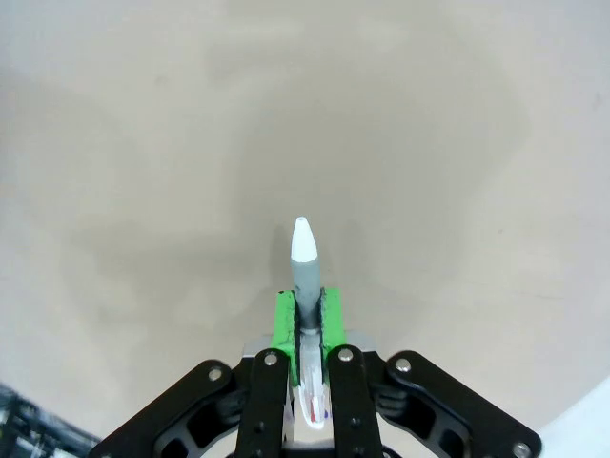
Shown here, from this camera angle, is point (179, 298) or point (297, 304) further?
point (179, 298)

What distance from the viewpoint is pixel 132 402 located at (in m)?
0.244

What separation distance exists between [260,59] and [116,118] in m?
0.067

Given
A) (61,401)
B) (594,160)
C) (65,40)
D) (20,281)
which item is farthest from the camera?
(61,401)

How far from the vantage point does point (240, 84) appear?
4.82 inches

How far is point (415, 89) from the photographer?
123mm

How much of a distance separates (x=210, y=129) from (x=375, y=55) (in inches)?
2.79

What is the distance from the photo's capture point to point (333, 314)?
0.416ft

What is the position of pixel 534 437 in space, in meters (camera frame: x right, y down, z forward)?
(0.059, 0.052, 0.065)

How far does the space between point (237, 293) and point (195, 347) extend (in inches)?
2.25

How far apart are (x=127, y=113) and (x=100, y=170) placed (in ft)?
0.105

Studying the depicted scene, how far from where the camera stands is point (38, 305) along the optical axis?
0.617 ft

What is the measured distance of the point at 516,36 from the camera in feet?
0.354

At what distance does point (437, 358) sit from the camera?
8.25 inches

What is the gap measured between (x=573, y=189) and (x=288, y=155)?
0.150 metres

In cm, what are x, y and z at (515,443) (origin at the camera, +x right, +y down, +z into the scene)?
(5.3, 5.2, 6.5)

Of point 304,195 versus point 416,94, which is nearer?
point 416,94

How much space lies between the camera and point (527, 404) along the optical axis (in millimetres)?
261

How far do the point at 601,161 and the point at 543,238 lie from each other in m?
0.057

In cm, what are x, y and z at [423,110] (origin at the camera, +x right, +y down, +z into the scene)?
(4.8, -5.0, 12.8)

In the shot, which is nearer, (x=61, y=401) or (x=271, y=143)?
(x=271, y=143)

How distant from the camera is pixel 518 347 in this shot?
21.0 cm

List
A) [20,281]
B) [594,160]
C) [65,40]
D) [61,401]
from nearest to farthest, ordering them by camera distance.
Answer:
[65,40], [594,160], [20,281], [61,401]
